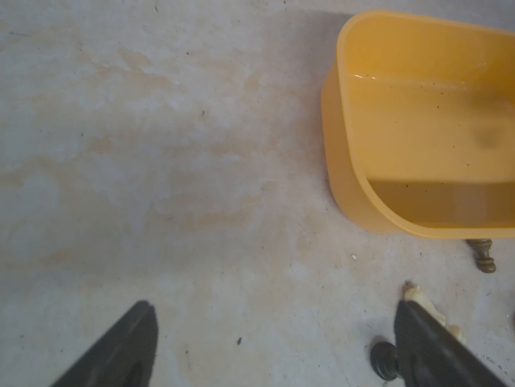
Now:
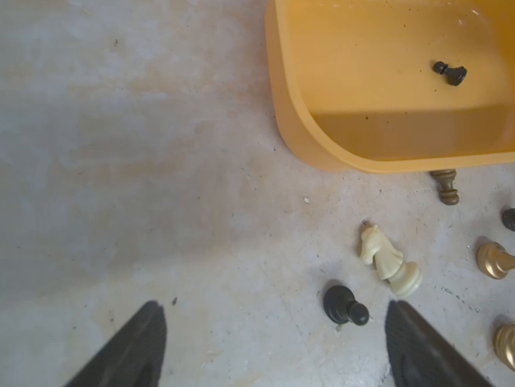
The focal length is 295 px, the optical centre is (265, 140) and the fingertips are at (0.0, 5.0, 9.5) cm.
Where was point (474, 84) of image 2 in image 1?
[504, 161]
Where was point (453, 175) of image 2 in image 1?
[489, 244]
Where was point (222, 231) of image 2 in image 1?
[281, 279]
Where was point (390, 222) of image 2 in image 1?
[431, 284]
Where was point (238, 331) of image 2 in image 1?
[293, 377]
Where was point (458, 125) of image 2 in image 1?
[489, 198]
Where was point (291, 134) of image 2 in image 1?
[344, 195]
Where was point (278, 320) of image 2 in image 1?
[329, 370]
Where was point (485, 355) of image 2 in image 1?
out of view
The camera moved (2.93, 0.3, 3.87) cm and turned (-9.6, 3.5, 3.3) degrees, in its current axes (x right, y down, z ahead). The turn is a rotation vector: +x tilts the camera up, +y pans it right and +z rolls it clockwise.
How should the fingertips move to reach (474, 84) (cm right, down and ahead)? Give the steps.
In image 1: (504, 161)
Lens distortion: small, but non-square pixels can throw off triangulation
Depth ≈ 25.9 cm
Right of the camera ≈ 18.3 cm
Down from the camera ≈ -4.6 cm
Offset = (right, down, depth) - fingertips = (18.3, -4.6, 25.9) - (0.0, 5.0, 9.5) = (18.3, -9.6, 16.4) cm
Is that point where the fingertips would close? no
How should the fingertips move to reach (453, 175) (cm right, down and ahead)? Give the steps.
In image 1: (489, 244)
Lens distortion: small
With the camera's turn undone = (489, 244) rotated by (9.6, -3.5, -3.3) degrees = (458, 177)
Parallax in x = 458 - 453 = 5 px, too small to triangulate
Depth ≈ 22.4 cm
Right of the camera ≈ 14.2 cm
Down from the camera ≈ 2.4 cm
Offset = (right, down, depth) - fingertips = (14.2, 2.4, 22.4) - (0.0, 5.0, 9.5) = (14.2, -2.6, 12.9) cm
Is that point where the fingertips would close? no
